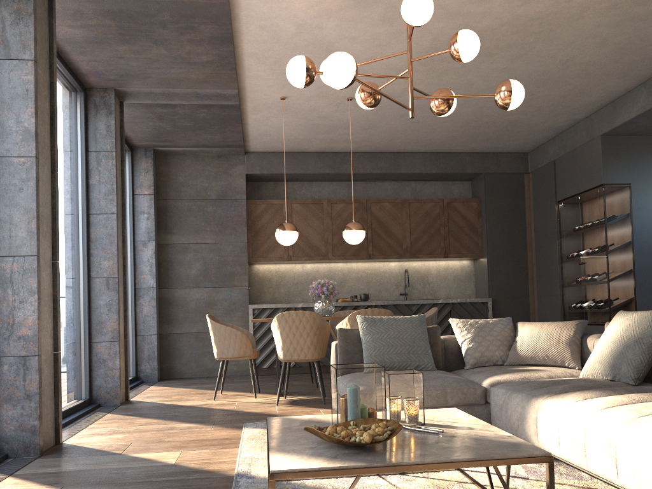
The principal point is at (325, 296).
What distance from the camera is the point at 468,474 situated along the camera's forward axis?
103 inches

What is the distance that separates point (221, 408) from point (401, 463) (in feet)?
11.1

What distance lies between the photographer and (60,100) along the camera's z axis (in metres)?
4.74

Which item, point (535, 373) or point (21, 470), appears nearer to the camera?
point (21, 470)

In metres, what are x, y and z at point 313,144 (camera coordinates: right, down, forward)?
(-0.17, -2.01, 7.49)

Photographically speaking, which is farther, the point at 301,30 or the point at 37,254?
the point at 301,30

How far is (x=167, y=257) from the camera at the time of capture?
7.54 m

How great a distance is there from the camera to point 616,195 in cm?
646

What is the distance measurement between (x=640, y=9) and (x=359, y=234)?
9.76 ft

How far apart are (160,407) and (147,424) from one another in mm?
792

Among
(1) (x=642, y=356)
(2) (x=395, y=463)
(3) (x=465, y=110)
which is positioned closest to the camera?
(2) (x=395, y=463)

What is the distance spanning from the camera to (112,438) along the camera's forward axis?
12.5 ft

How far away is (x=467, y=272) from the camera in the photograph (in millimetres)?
8510

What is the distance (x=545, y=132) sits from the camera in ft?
23.8

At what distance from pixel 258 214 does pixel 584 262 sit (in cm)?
427

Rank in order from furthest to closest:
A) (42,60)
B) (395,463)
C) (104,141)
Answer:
1. (104,141)
2. (42,60)
3. (395,463)

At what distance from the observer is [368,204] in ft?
26.3

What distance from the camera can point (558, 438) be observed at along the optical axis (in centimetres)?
263

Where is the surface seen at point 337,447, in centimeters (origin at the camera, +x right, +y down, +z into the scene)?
(4, 54, 201)

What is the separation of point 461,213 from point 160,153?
429cm

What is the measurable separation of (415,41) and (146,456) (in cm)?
383

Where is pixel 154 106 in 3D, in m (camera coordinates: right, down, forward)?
(-1.78, -1.97, 5.84)

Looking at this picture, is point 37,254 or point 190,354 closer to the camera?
point 37,254
